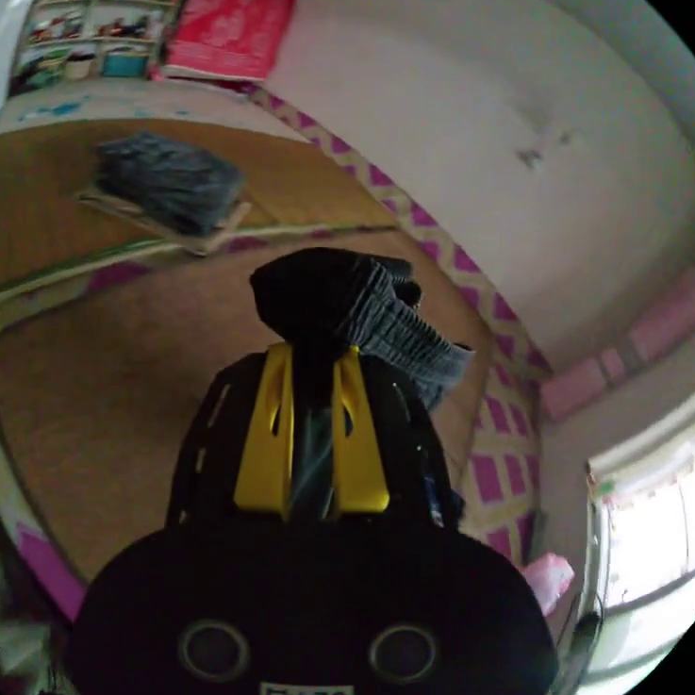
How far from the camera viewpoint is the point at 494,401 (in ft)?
3.83

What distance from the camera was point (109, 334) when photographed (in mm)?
365

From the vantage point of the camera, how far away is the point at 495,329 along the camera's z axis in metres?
1.64

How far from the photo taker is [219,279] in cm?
59.2

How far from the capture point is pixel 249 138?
1140 mm

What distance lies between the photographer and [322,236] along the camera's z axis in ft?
3.20

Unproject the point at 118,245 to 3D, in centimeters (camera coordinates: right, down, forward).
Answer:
(-52.6, -23.9, 44.8)

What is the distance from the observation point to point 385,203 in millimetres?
1666

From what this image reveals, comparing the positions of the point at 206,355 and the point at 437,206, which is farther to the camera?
the point at 437,206

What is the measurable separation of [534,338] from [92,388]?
81.98 inches

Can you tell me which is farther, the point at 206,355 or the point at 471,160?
the point at 471,160

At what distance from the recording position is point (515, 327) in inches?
62.48

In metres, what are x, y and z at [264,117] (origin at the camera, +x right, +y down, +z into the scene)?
(-0.572, -1.730, 1.498)

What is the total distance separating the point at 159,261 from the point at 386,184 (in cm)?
159.6

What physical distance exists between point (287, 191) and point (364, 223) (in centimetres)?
44.0

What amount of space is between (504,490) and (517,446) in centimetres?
31.7

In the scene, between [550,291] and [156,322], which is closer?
[156,322]

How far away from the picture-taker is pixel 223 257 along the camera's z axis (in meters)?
0.63

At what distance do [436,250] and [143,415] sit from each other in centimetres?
175.8

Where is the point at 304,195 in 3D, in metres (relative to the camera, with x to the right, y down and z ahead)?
(-0.182, -0.681, 1.077)

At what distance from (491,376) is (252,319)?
119.6 cm
